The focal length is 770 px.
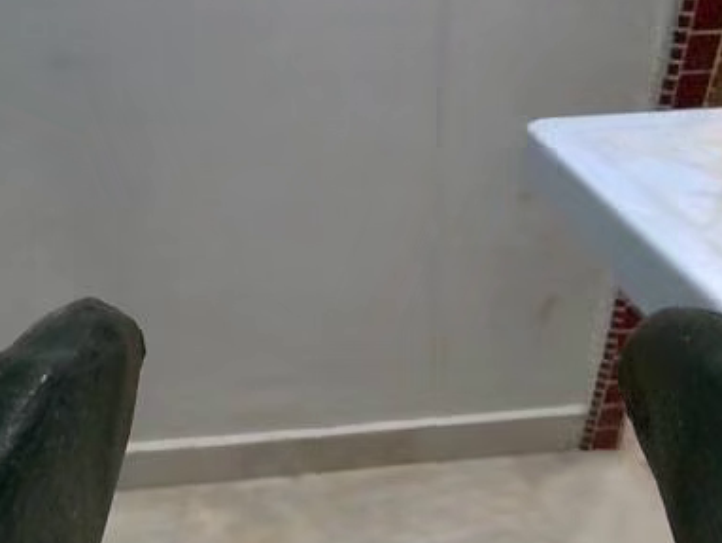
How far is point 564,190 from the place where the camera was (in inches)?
21.59

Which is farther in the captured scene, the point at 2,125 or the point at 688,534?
the point at 2,125

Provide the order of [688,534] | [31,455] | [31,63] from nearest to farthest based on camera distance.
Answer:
[31,455] → [688,534] → [31,63]

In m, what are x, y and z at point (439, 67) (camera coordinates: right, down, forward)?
(0.099, -0.260, 0.999)

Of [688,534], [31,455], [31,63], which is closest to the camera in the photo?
[31,455]

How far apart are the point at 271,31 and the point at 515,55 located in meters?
0.31

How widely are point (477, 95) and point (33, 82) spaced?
559mm

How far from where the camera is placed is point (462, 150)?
1058 millimetres

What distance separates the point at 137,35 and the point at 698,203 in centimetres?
68.6

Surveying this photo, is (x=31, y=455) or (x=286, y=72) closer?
(x=31, y=455)

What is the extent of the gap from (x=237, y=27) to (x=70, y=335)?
0.92 metres

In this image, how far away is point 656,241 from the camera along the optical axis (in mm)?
447

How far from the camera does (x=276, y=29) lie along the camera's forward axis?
3.108ft

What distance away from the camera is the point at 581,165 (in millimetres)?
543

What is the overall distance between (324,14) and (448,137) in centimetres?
23.2

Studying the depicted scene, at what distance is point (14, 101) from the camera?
925mm

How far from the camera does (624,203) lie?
1.607ft

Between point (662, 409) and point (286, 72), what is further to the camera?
point (286, 72)

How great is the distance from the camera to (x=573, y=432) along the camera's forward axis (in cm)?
131.6

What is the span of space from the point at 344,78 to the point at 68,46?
1.109ft

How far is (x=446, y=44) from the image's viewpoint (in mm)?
987

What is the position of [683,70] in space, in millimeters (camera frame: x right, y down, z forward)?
(415, -258, 1027)

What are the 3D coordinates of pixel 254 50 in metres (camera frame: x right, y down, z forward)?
(-0.132, -0.272, 0.952)
